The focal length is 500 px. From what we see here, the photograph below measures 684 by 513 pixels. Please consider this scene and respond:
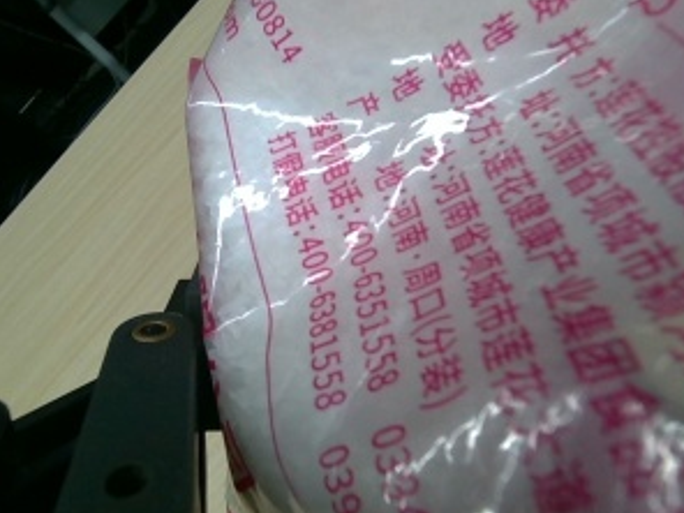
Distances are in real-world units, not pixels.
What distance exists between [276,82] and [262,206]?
0.025 metres

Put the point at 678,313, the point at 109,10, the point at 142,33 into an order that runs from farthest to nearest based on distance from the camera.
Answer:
the point at 142,33 → the point at 109,10 → the point at 678,313

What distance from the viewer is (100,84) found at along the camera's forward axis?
5.756ft

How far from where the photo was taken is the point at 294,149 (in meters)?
0.088

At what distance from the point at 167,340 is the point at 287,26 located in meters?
0.062

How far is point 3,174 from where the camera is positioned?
5.172 feet

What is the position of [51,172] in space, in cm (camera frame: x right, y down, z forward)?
(-25.2, -7.3, 41.5)

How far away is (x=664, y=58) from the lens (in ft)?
0.235

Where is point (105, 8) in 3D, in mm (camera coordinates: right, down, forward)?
(-700, -735, 1419)

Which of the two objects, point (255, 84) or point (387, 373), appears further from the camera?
point (255, 84)

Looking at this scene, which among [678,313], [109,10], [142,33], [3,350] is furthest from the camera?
[142,33]

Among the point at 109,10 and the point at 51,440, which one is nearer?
the point at 51,440

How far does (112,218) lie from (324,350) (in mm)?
318

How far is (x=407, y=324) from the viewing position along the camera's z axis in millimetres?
71

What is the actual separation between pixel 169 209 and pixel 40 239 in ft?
0.449

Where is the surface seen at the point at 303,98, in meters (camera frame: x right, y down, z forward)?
(-0.007, -0.029, 0.091)

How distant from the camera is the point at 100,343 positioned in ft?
0.963

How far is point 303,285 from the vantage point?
0.078 meters

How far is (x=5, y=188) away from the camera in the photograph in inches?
64.84

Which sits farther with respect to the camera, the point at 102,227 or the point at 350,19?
the point at 102,227

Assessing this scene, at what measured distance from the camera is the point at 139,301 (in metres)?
0.294

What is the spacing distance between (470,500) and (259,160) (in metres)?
0.062

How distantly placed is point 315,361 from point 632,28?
0.216 ft
